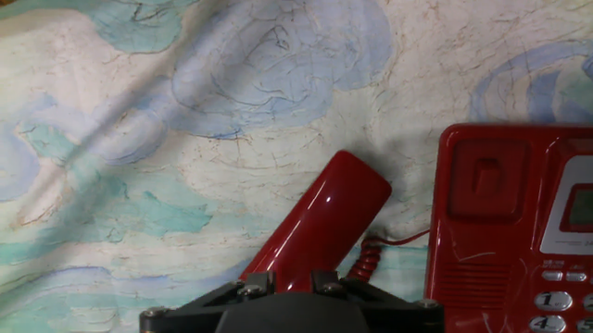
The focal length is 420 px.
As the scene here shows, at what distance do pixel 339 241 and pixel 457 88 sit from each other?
131 millimetres

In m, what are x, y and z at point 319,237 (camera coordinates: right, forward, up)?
(0.013, 0.271, -0.049)

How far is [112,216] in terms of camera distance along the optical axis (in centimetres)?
30.5

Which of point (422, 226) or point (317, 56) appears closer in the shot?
point (317, 56)

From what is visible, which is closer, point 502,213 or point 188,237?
point 502,213

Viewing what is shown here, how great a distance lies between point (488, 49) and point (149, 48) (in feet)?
0.747

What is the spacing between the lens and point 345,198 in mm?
268

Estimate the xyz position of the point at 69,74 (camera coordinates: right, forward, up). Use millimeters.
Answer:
(-158, 290, 61)

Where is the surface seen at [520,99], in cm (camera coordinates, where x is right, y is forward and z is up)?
(14.9, 28.5, 4.3)

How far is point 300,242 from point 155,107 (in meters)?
0.129

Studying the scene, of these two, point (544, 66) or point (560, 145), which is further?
point (544, 66)

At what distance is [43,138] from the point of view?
298 mm

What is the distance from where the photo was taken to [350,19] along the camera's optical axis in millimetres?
278

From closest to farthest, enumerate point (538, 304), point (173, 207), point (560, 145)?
point (560, 145), point (538, 304), point (173, 207)

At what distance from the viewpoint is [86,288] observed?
0.318m

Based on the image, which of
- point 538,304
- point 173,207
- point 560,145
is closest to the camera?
point 560,145

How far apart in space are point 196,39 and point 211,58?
16 millimetres

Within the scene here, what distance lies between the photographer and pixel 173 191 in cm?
30.2

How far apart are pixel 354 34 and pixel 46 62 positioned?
0.211m

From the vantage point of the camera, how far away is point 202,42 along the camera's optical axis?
26.6 cm

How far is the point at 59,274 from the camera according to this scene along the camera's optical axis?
31.6cm

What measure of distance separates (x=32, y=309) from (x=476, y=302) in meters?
0.323

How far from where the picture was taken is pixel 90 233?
307mm
